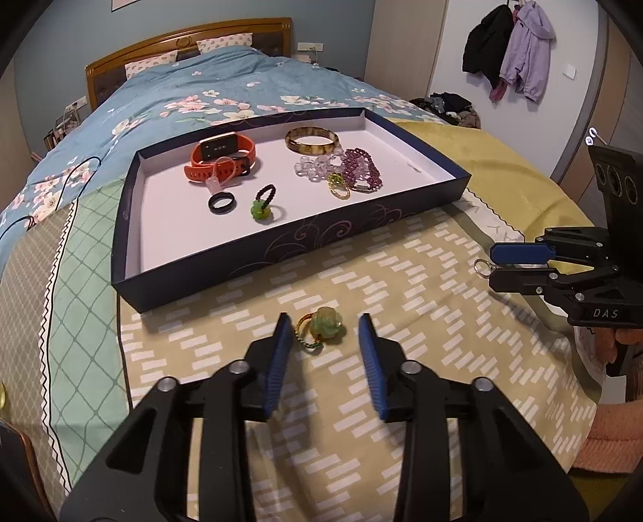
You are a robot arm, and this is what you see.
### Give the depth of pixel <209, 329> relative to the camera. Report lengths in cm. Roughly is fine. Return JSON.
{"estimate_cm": 12}

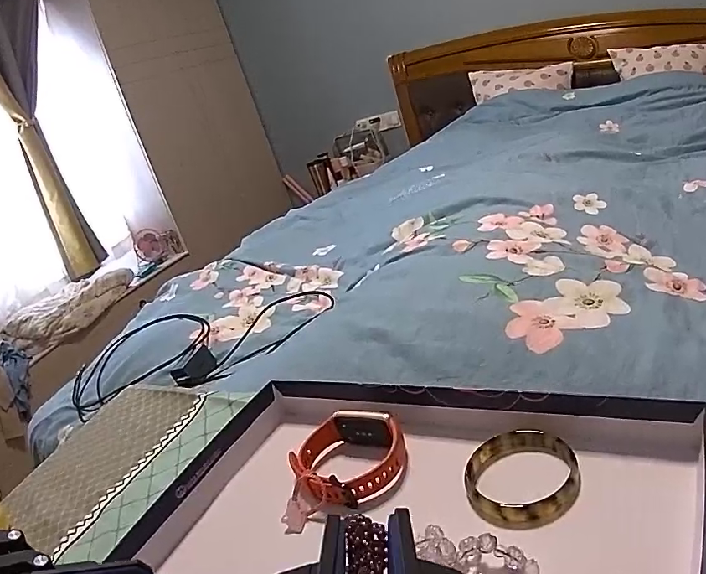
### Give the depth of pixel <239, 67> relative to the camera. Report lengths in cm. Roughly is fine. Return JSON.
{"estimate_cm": 286}

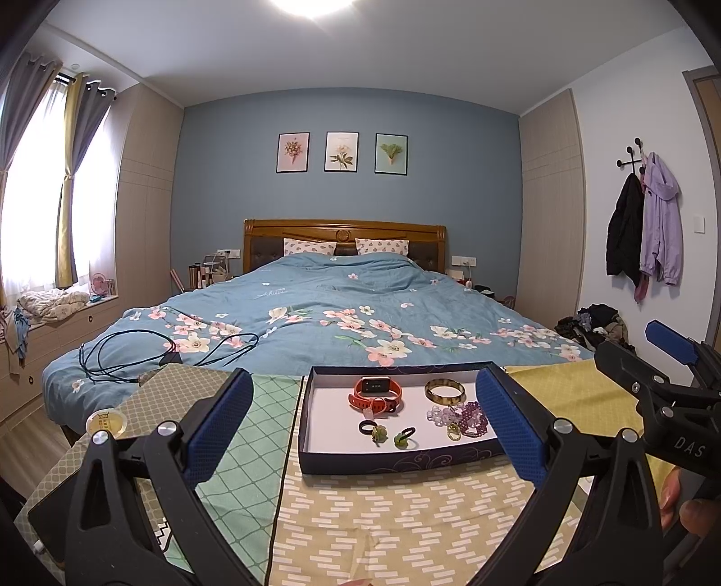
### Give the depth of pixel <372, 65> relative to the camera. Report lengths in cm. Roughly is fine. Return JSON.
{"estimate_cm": 178}

